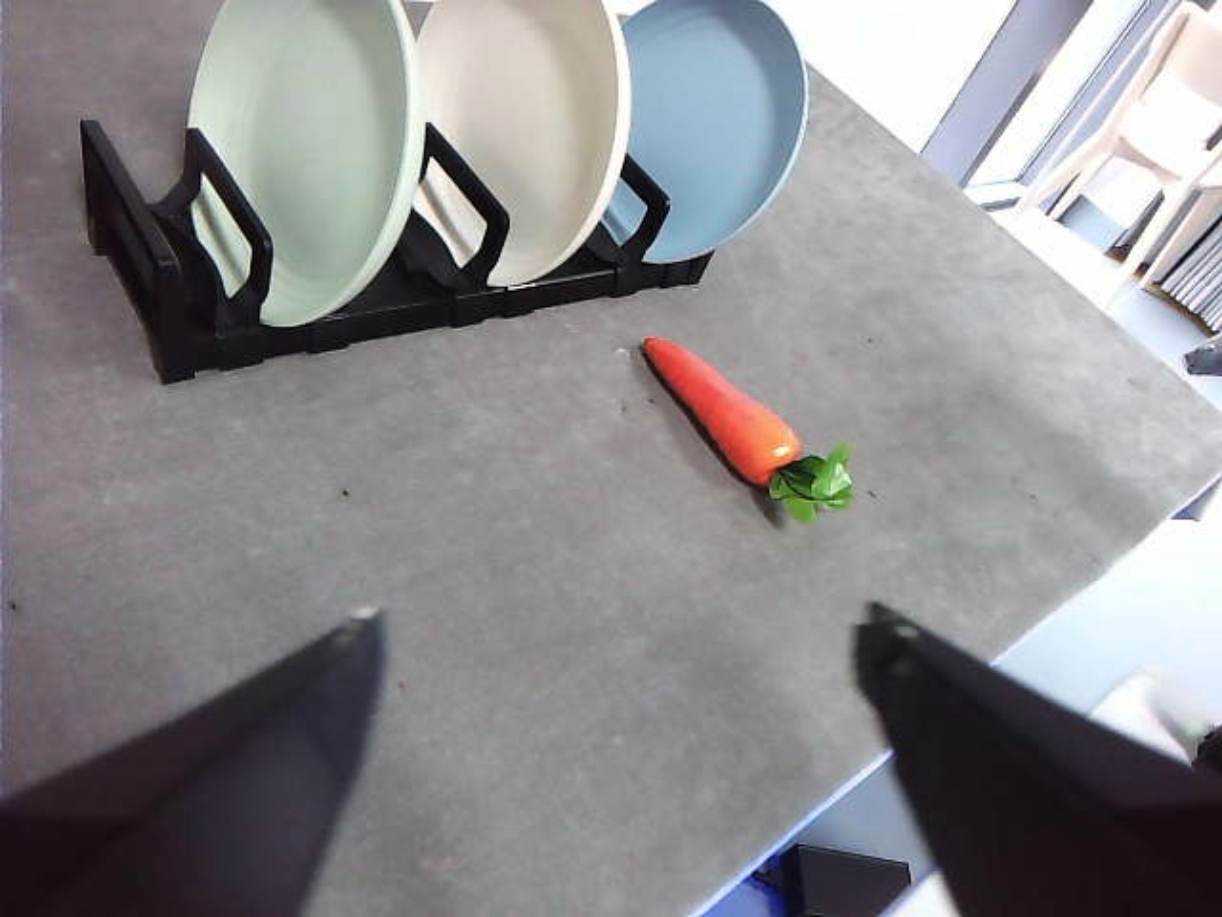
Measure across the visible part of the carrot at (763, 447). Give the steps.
True size: about 14.0 cm
Opposite edges: (670, 390), (850, 500)
Apparent size = sqrt((850 - 670)^2 + (500 - 390)^2) = 211 px
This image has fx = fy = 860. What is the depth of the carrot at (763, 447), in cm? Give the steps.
Depth = focal length * true size / apparent size = 860 * 14.0 / 211 = 57.1 cm
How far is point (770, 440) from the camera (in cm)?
54.0
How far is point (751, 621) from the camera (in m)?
0.487
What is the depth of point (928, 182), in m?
1.006
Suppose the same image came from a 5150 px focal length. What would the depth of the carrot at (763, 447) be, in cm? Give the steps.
Depth = focal length * true size / apparent size = 5150 * 14.0 / 211 = 341.7 cm
